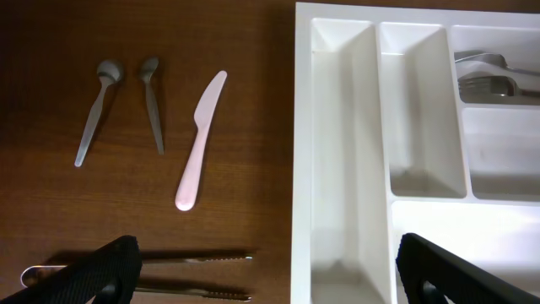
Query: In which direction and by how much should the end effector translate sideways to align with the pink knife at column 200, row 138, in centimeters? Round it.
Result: Left: 8 cm
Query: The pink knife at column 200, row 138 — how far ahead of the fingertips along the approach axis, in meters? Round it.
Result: Approx. 0.22 m
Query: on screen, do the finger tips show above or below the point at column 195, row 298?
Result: Above
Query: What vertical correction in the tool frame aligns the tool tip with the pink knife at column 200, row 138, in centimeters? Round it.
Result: Down: 5 cm
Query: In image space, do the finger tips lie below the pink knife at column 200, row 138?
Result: Yes
